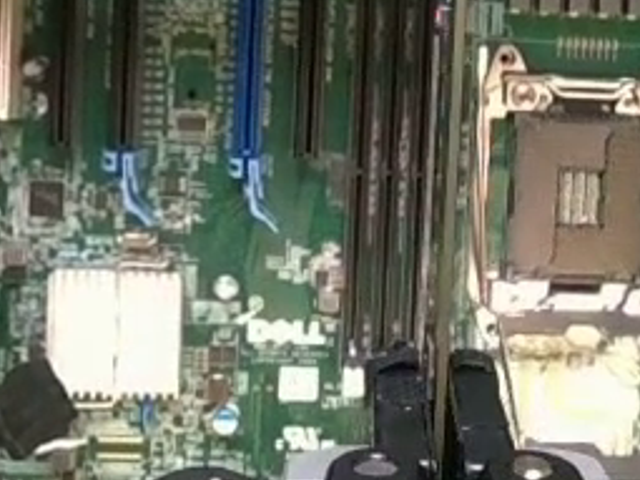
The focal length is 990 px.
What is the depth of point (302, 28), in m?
0.333
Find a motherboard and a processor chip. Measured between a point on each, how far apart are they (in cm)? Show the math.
Motherboard: pixel (307, 71), depth ≈ 33.3 cm
Processor chip: pixel (581, 184), depth ≈ 34.2 cm
Gap in the image plane ≈ 10.2 cm
Depth gap = 34.2 - 33.3 = 0.9 cm
Distance = sqrt(gap in the image plane^2 + depth gap^2) = sqrt(10.2^2 + 0.9^2) = 10.2 cm
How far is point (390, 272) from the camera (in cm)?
33.8
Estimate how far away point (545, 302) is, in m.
0.341
